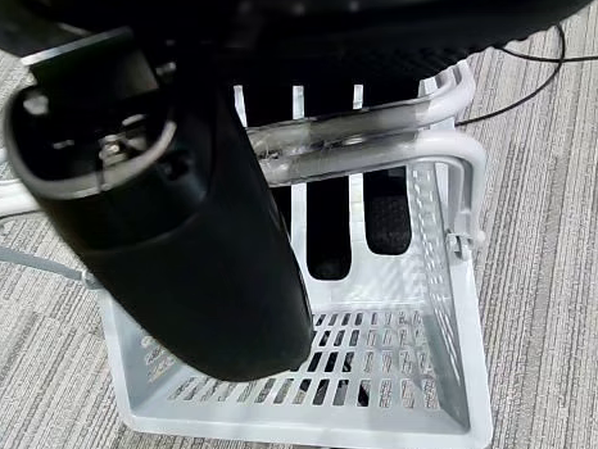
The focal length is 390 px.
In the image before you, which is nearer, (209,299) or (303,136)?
(209,299)

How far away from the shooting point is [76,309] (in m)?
0.670

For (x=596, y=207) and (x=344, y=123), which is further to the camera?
(x=596, y=207)

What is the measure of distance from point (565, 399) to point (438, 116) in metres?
0.654

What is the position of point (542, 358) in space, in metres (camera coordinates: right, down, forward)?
(0.368, 0.202, 0.599)

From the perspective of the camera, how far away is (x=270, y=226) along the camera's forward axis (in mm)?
68

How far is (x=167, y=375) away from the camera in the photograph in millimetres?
322

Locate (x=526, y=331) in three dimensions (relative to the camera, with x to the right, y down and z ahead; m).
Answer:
(0.353, 0.165, 0.612)

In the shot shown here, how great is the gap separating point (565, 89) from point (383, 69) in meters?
0.864

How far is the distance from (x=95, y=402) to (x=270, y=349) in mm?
674

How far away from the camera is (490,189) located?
0.687m

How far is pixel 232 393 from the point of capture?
0.315 meters

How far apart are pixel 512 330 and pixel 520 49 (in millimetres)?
552

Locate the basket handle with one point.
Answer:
(376, 145)

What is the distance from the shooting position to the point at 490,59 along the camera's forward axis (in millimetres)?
764

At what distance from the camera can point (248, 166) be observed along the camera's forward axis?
0.205 feet

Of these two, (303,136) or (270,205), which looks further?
(303,136)

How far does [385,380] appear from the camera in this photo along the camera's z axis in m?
0.330
